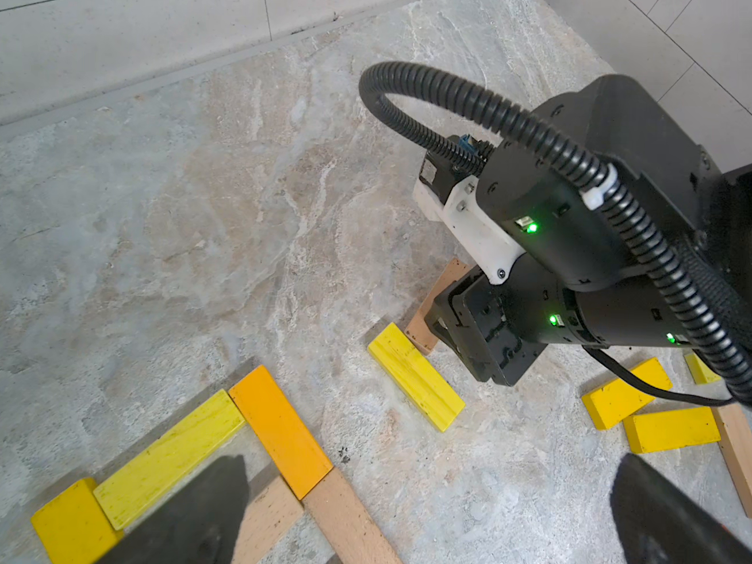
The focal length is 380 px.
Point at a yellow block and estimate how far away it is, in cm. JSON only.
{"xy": [129, 494], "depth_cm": 24.5}
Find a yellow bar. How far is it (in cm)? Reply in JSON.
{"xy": [71, 525], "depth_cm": 23.4}
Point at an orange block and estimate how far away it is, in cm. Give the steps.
Pixel: (301, 460)
Edge pixels: (244, 378), (316, 483)
Size in pixels = √((316 − 244)² + (483 − 378)²) = 127 px
Actual size ≈ 8.7 cm
Distance = focal length × actual size / size in pixels = 380 × 8.7 / 127 = 26.0 cm
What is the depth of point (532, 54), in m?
0.54
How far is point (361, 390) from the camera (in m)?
0.31
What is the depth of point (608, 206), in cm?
11.9
